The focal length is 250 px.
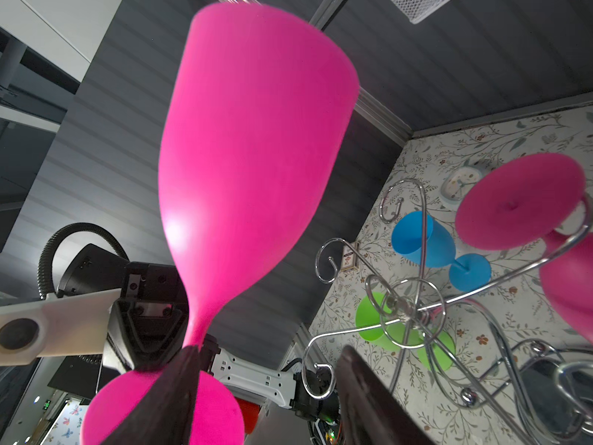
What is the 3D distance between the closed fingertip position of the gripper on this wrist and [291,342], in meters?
0.926

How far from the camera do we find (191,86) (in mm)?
86

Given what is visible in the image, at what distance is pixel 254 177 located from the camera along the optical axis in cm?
9.0

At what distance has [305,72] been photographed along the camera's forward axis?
8.4cm

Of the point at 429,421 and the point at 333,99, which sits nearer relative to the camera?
the point at 333,99

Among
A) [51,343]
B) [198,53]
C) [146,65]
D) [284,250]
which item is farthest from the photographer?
[146,65]

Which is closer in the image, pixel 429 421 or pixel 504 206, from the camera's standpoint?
pixel 504 206

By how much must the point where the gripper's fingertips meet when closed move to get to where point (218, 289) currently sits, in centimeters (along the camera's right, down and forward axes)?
(-2.2, -2.1, 1.1)

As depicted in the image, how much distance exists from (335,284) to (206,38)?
0.846m

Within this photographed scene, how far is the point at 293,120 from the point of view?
8.7 cm

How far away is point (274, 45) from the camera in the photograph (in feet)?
0.263

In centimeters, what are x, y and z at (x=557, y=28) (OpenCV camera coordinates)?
(42.6, -30.0, 45.7)

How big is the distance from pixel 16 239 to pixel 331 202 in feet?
3.080

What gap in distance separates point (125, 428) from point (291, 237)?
76 millimetres

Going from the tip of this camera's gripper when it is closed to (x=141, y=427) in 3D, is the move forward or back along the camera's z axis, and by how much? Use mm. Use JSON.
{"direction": "back", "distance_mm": 40}

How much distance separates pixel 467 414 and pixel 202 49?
0.584 meters

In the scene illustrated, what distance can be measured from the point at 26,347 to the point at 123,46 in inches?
30.19

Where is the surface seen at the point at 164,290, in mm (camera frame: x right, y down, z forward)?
(-120, 58, 216)

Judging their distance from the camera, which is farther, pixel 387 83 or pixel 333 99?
pixel 387 83

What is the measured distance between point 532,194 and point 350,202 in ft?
2.444

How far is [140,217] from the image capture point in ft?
2.304

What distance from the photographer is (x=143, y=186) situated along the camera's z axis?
27.27 inches

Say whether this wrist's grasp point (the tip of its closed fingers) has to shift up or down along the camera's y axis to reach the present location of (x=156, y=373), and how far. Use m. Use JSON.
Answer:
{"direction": "down", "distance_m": 0.033}

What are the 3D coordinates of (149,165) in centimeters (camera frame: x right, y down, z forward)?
(-43.5, -15.9, 68.9)

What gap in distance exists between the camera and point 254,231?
3.82 inches

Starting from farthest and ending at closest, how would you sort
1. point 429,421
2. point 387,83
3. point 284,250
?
point 387,83, point 429,421, point 284,250

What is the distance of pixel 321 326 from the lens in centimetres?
84.0
